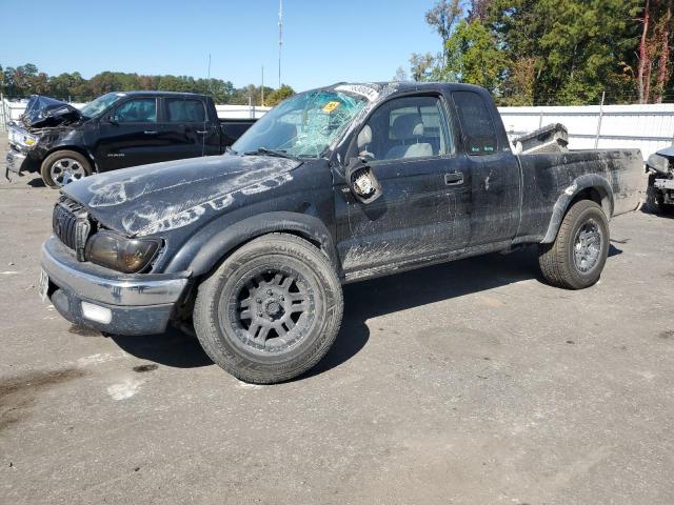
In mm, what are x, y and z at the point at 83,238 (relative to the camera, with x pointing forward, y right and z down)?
(3283, -1457, -82)

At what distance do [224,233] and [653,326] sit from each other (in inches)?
135

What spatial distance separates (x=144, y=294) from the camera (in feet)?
9.96

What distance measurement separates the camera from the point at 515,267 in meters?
6.17

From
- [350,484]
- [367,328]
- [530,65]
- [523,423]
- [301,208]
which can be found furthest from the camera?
[530,65]

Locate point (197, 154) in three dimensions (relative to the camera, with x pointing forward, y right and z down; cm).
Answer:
(1095, -268, -189)

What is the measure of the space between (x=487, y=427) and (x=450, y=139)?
2.25m

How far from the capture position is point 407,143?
4176 mm

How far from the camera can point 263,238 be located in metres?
3.33

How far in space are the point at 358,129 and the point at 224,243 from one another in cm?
131

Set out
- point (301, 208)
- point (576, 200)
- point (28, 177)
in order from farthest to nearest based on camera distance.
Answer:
point (28, 177) → point (576, 200) → point (301, 208)

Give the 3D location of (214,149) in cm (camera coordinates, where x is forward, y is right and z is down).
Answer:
(1096, -236, -197)

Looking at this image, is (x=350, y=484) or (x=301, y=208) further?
(x=301, y=208)

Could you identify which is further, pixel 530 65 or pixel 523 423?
pixel 530 65

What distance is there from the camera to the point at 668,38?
32312mm

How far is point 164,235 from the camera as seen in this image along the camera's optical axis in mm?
3084

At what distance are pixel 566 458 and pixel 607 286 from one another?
10.7 feet

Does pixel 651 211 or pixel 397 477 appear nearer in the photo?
pixel 397 477

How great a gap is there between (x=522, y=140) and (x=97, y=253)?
14.6ft

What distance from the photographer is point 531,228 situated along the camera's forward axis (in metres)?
4.88

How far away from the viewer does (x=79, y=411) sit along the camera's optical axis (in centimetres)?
305

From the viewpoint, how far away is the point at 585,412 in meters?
3.13

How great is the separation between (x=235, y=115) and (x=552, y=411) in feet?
88.0
